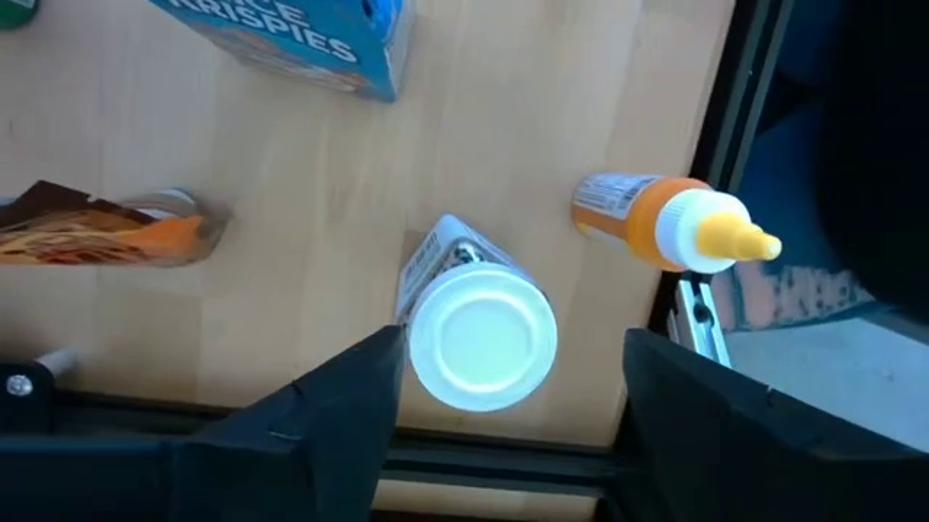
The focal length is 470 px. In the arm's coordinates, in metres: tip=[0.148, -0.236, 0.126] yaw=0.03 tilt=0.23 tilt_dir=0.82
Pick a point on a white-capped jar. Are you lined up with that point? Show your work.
White-capped jar: at (479, 337)
Where the gripper would land: (487, 312)
Error right in the picture ≈ -0.002 m
Error up in the picture ≈ -0.008 m
Picture right, in the arm's axes = (cos(yaw), sin(yaw)) = (cos(0.03), sin(0.03)) = (1.000, 0.030)
Picture up, in the arm's axes = (-sin(yaw), cos(yaw)) = (-0.030, 1.000)
Move = error right * picture right + error up * picture up = -0.002 * (1.000, 0.030) + (-0.008) * (-0.030, 1.000) = (-0.002, -0.008) m
Target = tip + move = (0.148, -0.236) + (-0.002, -0.008) = (0.146, -0.244) m
Distance to move = sqrt((-0.002)^2 + (-0.008)^2) = 0.008 m
Lined up (within 0.02 m)? 0.008 < 0.02, so yes
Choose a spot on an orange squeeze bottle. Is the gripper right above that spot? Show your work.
Orange squeeze bottle: at (661, 231)
Where the gripper would land: (487, 312)
Error right in the picture ≈ 0.065 m
Error up in the picture ≈ 0.021 m
Picture right, in the arm's axes = (cos(yaw), sin(yaw)) = (cos(0.03), sin(0.03)) = (1.000, 0.030)
Picture up, in the arm's axes = (-sin(yaw), cos(yaw)) = (-0.030, 1.000)
Move = error right * picture right + error up * picture up = 0.065 * (1.000, 0.030) + 0.021 * (-0.030, 1.000) = (0.064, 0.023) m
Target = tip + move = (0.148, -0.236) + (0.064, 0.023) = (0.212, -0.213) m
Distance to move = sqrt(0.064^2 + 0.023^2) = 0.068 m
Lined up (within 0.02 m)? 0.068 >= 0.02, so no
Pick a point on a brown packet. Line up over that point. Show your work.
Brown packet: at (100, 238)
Where the gripper would land: (487, 312)
Error right in the picture ≈ -0.114 m
Error up in the picture ≈ 0.021 m
Picture right, in the arm's axes = (cos(yaw), sin(yaw)) = (cos(0.03), sin(0.03)) = (1.000, 0.030)
Picture up, in the arm's axes = (-sin(yaw), cos(yaw)) = (-0.030, 1.000)
Move = error right * picture right + error up * picture up = -0.114 * (1.000, 0.030) + 0.021 * (-0.030, 1.000) = (-0.115, 0.018) m
Target = tip + move = (0.148, -0.236) + (-0.115, 0.018) = (0.033, -0.218) m
Distance to move = sqrt((-0.115)^2 + 0.018^2) = 0.116 m
Lined up already (within 0.02 m)? 0.116 >= 0.02, so no
